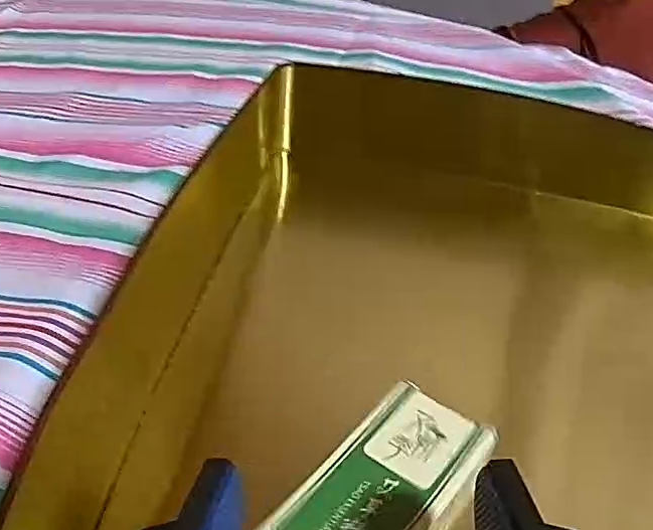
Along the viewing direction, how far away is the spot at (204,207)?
It's 22.5 centimeters away.
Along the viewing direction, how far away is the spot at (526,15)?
It's 91.4 centimeters away.
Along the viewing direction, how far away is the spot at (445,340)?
It's 22.9 centimeters away.
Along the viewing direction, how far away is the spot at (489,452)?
It's 14.9 centimeters away.
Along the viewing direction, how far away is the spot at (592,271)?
It's 26.4 centimeters away.
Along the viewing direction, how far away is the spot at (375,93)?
It's 29.3 centimeters away.
